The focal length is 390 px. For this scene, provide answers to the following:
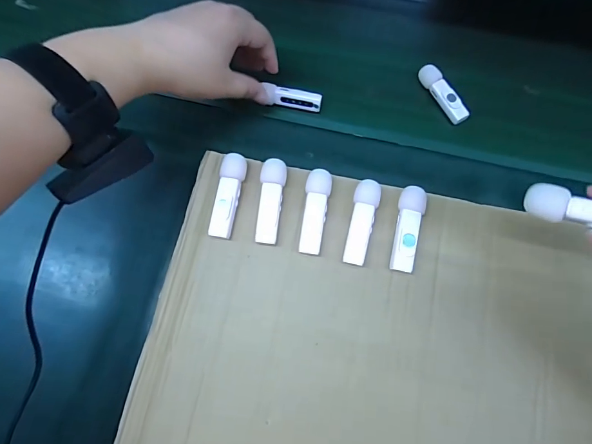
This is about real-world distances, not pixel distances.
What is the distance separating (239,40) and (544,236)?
0.282 meters

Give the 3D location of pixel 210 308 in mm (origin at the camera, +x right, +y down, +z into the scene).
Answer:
(-62, 64, 297)

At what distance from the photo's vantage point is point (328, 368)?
27.9 centimetres

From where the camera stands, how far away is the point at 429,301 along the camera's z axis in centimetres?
28.5

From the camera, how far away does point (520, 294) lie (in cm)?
28.4

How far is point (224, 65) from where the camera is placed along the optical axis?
0.311 m

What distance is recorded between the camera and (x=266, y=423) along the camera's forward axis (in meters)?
0.273

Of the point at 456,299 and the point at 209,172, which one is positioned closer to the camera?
the point at 456,299

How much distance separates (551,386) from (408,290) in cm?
11.4

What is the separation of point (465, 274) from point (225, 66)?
0.805 ft

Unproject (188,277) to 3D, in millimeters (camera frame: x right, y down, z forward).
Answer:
(-80, 41, 301)

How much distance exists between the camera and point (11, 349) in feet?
1.160

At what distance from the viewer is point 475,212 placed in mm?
297

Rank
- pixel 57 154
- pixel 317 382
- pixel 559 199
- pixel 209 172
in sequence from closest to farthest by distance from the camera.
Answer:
pixel 559 199, pixel 57 154, pixel 317 382, pixel 209 172

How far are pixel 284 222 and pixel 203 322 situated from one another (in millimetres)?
95

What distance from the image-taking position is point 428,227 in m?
0.299

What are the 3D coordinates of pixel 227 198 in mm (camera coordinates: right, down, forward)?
(-51, -18, 296)

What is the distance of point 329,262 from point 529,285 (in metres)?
0.150

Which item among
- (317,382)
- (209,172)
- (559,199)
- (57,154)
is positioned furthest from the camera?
(209,172)

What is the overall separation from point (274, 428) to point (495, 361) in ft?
0.525

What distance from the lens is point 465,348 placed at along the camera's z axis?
0.905ft

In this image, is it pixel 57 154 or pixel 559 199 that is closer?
pixel 559 199

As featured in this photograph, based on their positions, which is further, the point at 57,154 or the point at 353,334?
the point at 353,334
